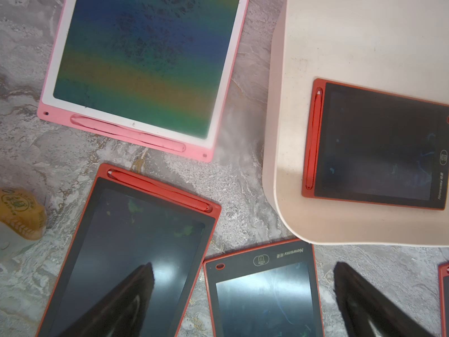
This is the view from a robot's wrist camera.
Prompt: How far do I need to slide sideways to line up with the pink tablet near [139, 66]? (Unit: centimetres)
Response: 11.8 left

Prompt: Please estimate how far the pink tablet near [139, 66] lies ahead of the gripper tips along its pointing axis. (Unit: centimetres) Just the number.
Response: 17.7

